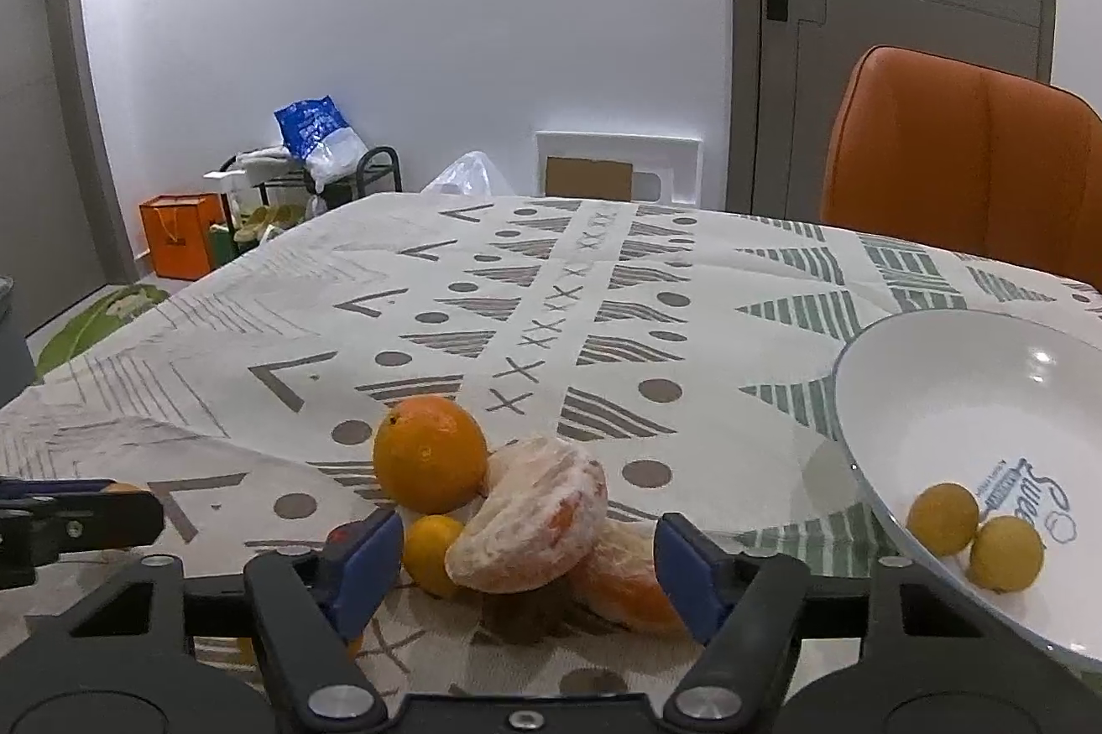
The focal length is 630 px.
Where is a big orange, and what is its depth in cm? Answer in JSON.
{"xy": [431, 452], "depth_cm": 20.6}
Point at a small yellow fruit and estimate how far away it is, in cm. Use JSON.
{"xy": [944, 516], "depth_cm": 16.7}
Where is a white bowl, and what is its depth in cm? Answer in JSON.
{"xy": [1005, 406], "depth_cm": 23.0}
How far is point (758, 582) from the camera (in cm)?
8.4
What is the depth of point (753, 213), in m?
1.594
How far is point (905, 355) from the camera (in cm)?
23.9
